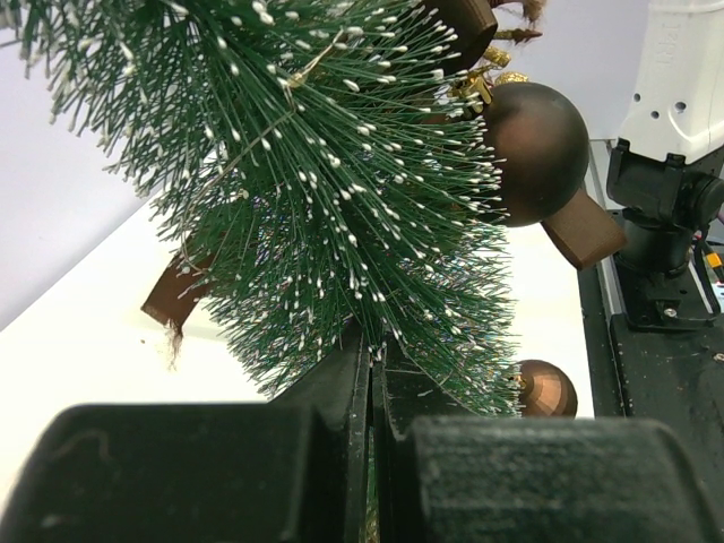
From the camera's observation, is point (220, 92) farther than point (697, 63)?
No

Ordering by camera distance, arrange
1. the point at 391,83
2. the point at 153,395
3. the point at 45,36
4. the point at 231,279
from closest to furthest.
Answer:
the point at 45,36 < the point at 391,83 < the point at 231,279 < the point at 153,395

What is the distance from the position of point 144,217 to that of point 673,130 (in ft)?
2.46

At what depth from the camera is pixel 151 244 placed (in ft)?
2.23

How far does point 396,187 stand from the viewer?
0.11m

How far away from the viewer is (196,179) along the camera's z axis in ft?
0.37

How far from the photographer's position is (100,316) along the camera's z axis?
0.56 metres

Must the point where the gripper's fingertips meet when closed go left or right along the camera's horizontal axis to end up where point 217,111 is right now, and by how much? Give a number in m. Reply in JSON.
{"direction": "left", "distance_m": 0.035}

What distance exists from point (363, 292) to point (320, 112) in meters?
0.05

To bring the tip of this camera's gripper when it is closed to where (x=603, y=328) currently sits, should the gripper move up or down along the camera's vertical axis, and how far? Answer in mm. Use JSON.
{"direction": "down", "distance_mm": 37}

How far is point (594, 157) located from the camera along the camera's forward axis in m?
0.67

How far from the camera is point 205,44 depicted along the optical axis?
3.65 inches

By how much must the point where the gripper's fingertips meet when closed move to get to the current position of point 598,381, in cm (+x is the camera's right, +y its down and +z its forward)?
(20.4, 7.8, 23.9)

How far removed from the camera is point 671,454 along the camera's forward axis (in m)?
0.03

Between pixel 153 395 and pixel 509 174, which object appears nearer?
pixel 509 174

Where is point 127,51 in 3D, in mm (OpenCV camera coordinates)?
(-50, -46, 91)

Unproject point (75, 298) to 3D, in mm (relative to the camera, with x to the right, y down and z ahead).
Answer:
(-404, 36, 604)

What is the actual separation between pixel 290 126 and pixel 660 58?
0.36m

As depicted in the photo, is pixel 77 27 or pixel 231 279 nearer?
pixel 77 27

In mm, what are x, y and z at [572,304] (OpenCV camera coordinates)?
(214, 34, 459)

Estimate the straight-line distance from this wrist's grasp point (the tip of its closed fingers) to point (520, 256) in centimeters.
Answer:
42.4

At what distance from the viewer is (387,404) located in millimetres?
77

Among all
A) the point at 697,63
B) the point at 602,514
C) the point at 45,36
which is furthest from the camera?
the point at 697,63

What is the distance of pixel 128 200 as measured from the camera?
76.7 cm

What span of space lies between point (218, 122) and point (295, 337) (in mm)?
64

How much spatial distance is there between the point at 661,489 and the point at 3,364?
67.6cm
